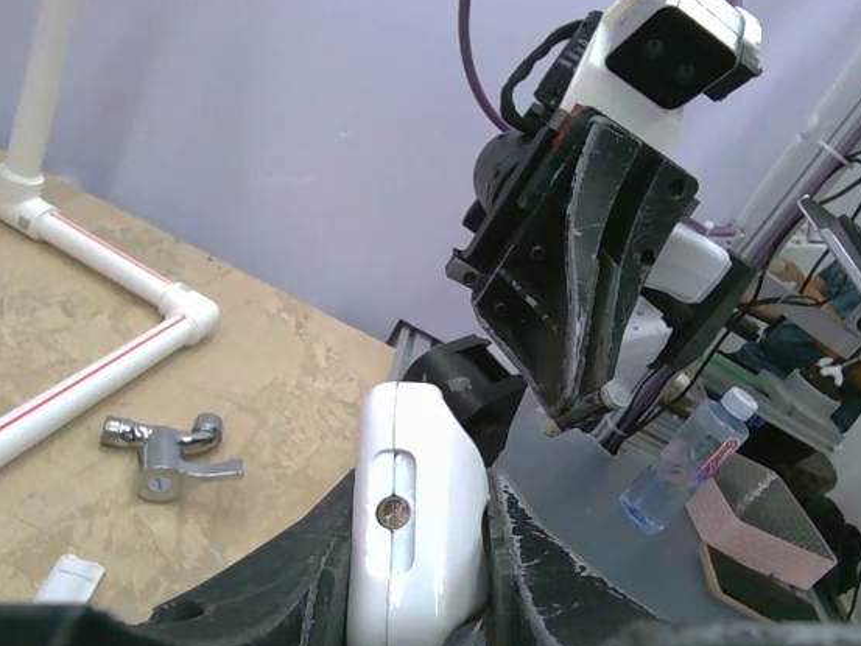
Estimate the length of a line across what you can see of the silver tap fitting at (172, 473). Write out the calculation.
Physical size ≈ 4.8 cm
Edges: (171, 428), (174, 498)
Size in the image = √((174 − 171)² + (498 − 428)²) = 70 px
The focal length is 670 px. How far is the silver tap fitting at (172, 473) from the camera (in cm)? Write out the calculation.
Distance = focal length × physical size ÷ size in the image = 670 × 4.8 ÷ 70 = 45.9 cm
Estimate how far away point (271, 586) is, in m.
0.082
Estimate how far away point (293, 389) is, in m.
0.613
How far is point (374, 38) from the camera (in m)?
0.676
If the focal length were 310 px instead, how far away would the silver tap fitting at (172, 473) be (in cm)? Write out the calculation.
Distance = focal length × physical size ÷ size in the image = 310 × 4.8 ÷ 70 = 21.3 cm
